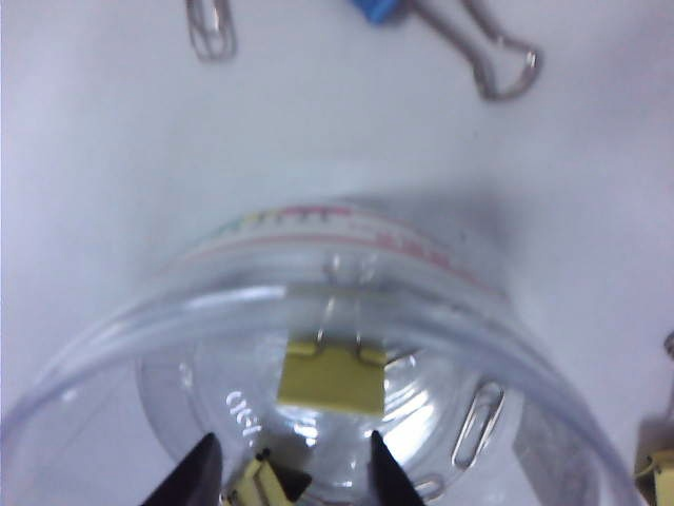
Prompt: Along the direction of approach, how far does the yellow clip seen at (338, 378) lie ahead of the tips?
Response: 20 millimeters

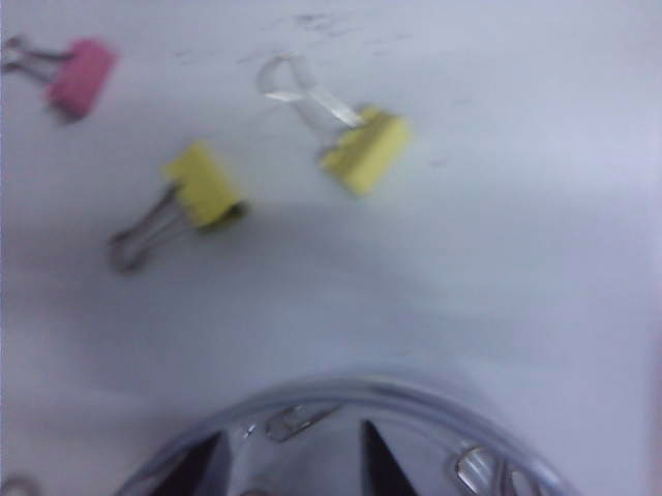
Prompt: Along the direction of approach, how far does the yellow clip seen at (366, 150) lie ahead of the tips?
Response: 72 millimeters

